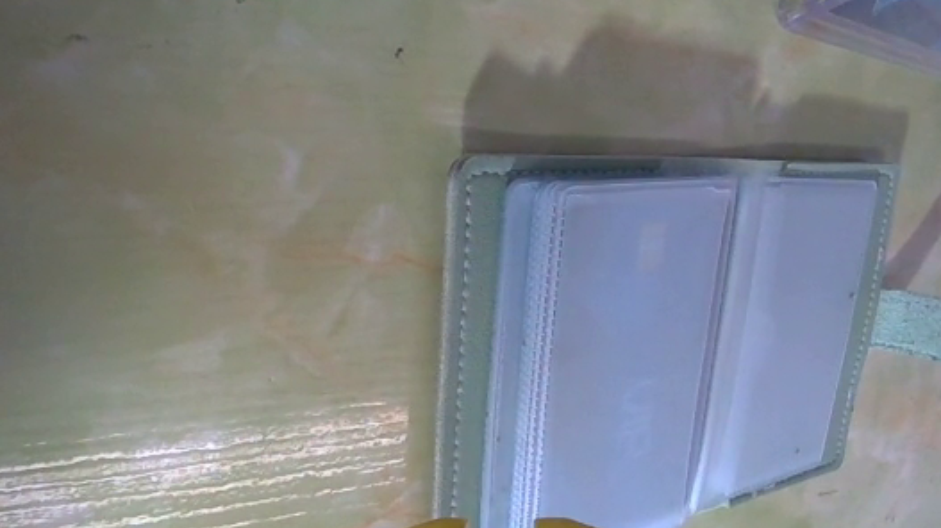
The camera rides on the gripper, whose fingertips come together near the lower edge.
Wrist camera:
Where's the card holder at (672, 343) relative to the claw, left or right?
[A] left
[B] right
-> B
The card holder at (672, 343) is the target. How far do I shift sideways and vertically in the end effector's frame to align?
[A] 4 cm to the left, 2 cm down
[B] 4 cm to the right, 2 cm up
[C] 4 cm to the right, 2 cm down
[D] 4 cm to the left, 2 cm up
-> C
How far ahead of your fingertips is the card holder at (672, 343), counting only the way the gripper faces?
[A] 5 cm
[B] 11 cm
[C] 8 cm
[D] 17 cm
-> C
